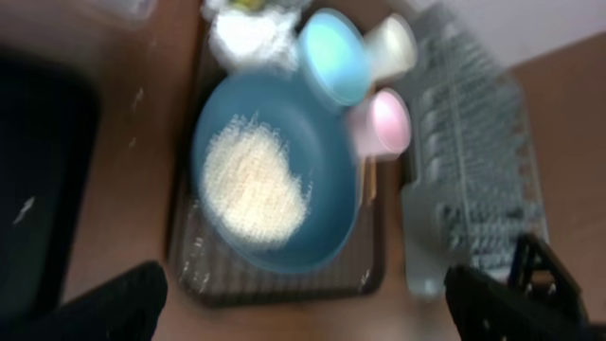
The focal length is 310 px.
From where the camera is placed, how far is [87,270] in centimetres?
21.9

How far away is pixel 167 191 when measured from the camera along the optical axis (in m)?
0.265

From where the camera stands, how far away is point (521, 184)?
76.9 centimetres

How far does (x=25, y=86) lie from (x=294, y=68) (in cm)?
23.9

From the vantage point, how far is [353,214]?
1.145 feet

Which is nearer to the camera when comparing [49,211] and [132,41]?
[49,211]

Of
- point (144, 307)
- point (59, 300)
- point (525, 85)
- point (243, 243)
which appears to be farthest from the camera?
point (525, 85)

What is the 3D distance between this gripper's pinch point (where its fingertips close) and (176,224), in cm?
20.2

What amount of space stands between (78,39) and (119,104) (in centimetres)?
5.7

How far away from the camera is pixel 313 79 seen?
0.350 meters

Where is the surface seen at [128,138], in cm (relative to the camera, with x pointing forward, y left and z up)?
(25.2, 14.6, 2.7)

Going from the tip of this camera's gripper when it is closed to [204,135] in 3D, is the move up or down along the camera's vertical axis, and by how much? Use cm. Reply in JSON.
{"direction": "up", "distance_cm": 6.5}

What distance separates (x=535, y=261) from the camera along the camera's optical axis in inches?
13.79

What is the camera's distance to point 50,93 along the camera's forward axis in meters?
0.221

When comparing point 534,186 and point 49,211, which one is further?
point 534,186

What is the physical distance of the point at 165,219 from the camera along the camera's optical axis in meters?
0.261

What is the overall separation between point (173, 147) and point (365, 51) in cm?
28.6

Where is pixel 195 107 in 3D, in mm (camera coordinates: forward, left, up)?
(294, 105, 61)

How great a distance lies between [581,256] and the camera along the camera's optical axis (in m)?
0.747

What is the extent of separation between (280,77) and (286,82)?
10 mm

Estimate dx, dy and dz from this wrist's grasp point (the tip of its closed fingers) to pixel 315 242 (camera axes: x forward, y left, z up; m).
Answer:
(0.240, -0.013, -0.043)

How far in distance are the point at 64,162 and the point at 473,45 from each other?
0.731 metres

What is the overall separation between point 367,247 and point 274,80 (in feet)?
0.850

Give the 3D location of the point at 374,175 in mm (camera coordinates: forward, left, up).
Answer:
(465, -105, -7)

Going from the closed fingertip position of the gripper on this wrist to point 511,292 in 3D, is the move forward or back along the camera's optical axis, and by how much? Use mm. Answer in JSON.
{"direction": "back", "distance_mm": 25}

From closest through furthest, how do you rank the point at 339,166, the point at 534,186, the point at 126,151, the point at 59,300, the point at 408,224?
1. the point at 59,300
2. the point at 126,151
3. the point at 339,166
4. the point at 408,224
5. the point at 534,186

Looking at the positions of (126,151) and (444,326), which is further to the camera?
(444,326)
